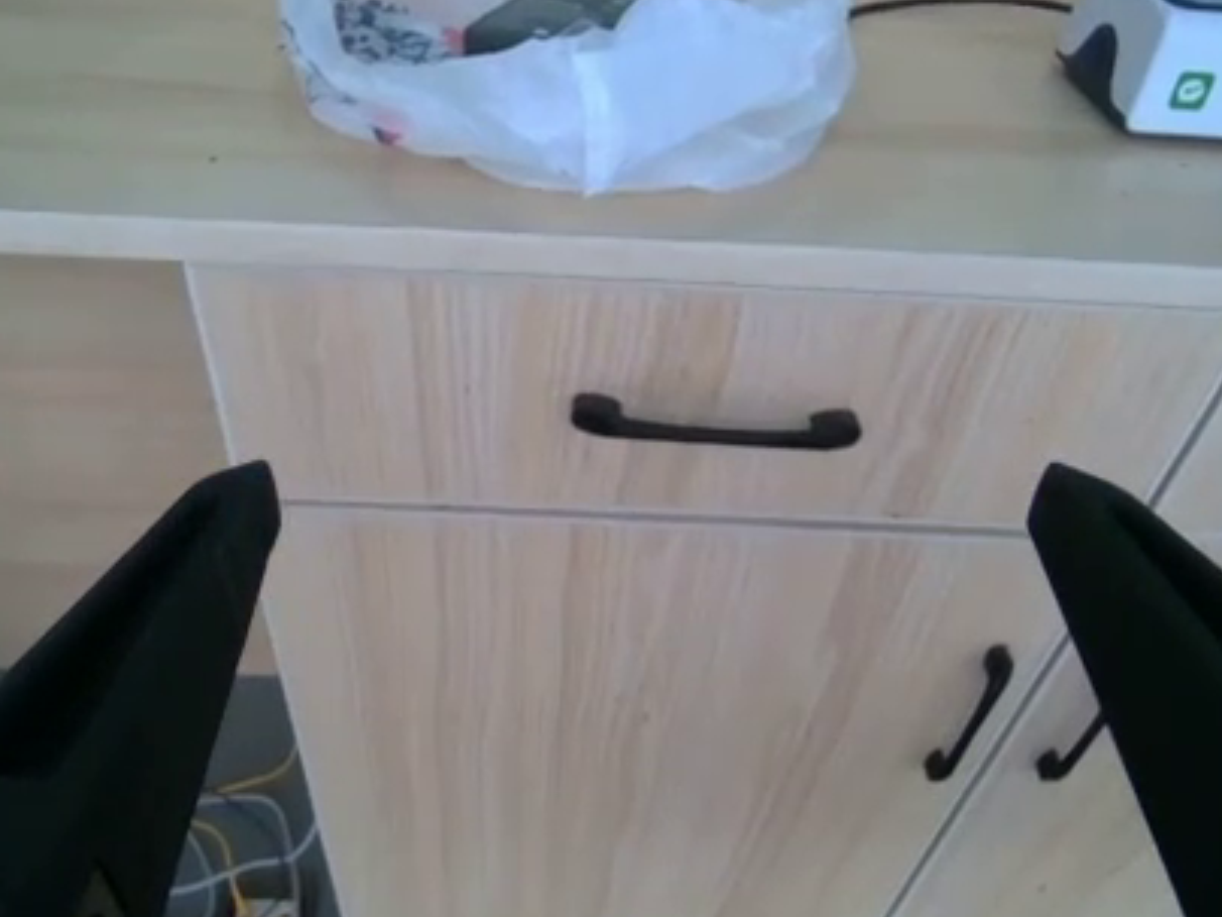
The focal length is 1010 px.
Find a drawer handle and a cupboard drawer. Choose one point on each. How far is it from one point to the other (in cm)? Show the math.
Drawer handle: pixel (600, 419), depth: about 44.5 cm
Cupboard drawer: pixel (403, 379), depth: about 44.4 cm
Gap across the image: about 8.9 cm
Depth gap = 44.5 - 44.4 = 0.1 cm
Distance = sqrt(gap across the image^2 + depth gap^2) = sqrt(8.9^2 + 0.1^2) = 8.9 cm
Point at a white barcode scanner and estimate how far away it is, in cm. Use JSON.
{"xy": [1205, 49], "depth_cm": 48.0}
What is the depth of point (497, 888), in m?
0.780
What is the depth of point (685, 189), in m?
0.427
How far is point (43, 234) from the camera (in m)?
0.392
